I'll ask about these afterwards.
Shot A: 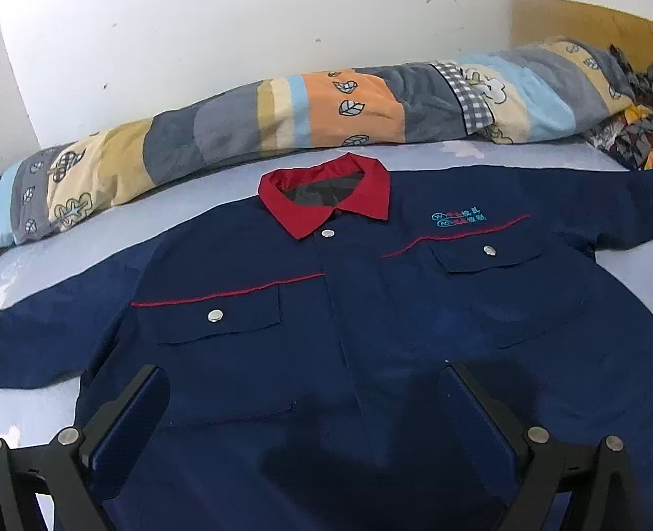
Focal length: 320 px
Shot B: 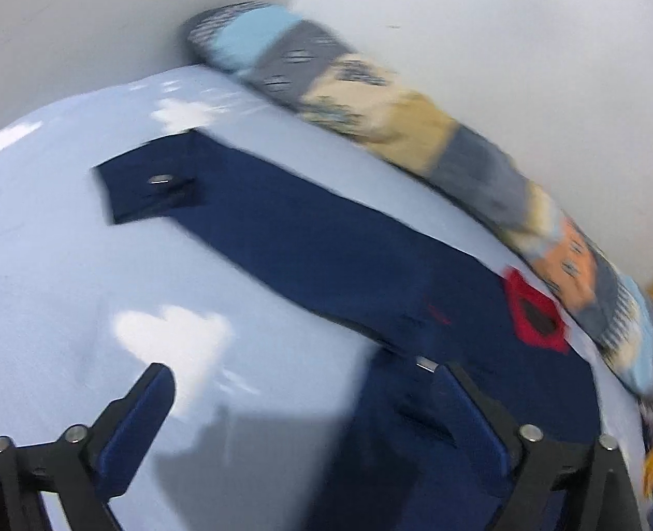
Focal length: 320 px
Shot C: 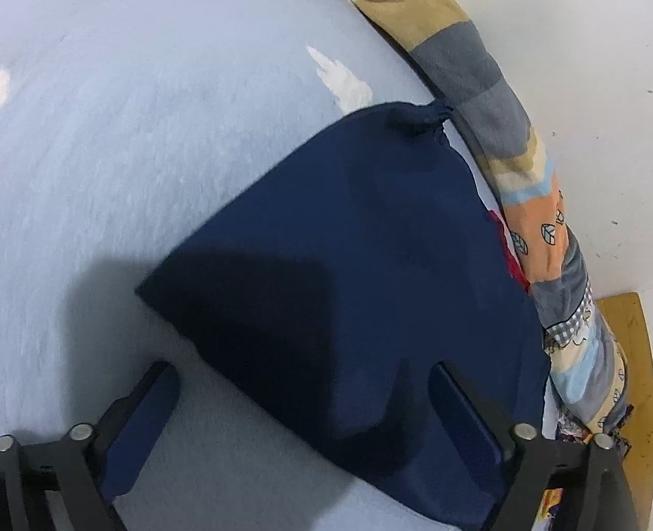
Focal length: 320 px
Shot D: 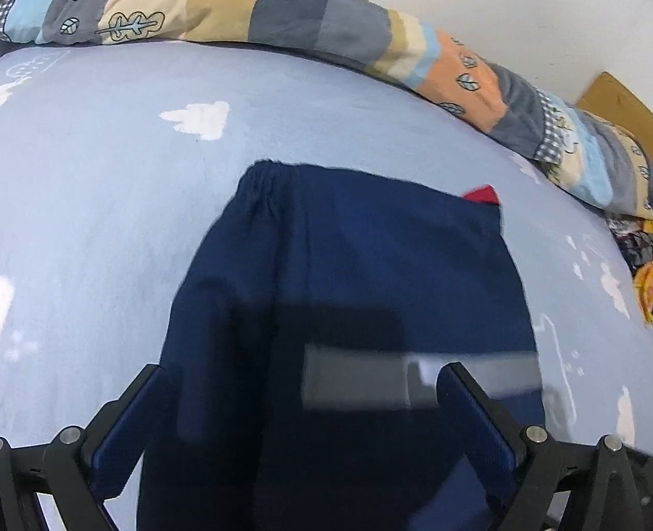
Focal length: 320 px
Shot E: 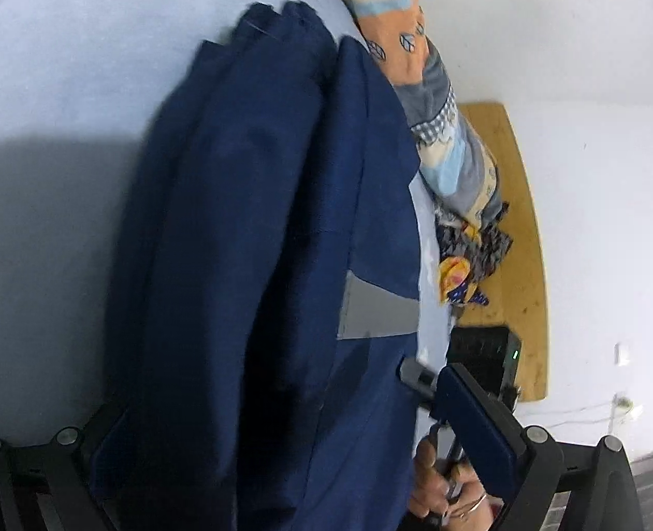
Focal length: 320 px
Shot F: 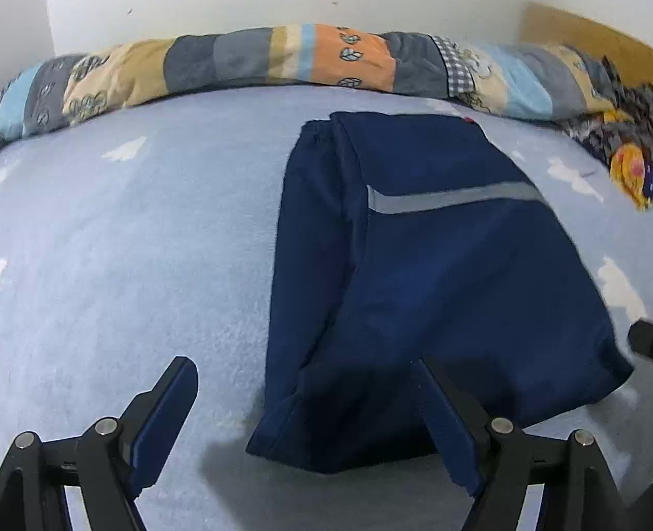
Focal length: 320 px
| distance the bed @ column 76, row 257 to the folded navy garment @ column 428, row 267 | 29.5cm |
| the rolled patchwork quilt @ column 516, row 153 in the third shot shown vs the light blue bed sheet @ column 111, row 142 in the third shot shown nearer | The light blue bed sheet |
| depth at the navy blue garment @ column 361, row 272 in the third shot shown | 15.6cm |
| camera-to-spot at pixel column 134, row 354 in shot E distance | 7.8cm |
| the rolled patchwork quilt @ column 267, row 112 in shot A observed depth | 48.8cm |
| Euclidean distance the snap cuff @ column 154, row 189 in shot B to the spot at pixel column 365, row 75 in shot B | 46.6cm |
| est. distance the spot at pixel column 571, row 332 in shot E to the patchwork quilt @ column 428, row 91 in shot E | 107.6cm |
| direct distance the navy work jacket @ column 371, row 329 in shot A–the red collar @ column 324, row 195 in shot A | 21.6cm |
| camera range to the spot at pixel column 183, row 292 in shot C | 10.7cm |
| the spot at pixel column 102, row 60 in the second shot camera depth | 36.3cm |
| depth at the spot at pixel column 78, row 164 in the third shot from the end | 19.7cm |
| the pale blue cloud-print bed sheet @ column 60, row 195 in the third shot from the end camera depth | 17.8cm |
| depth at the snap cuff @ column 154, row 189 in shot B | 26.9cm |
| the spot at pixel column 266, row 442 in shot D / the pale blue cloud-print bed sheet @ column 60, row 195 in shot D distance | 23.0cm |
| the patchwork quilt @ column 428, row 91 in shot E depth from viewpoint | 55.2cm |
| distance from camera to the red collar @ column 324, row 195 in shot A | 39.8cm |
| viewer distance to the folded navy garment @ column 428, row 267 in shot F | 18.7cm |
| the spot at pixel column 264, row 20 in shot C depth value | 19.4cm |
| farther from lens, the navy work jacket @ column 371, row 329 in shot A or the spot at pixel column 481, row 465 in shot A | The navy work jacket @ column 371, row 329 in shot A |
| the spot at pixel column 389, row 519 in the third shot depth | 13.6cm |
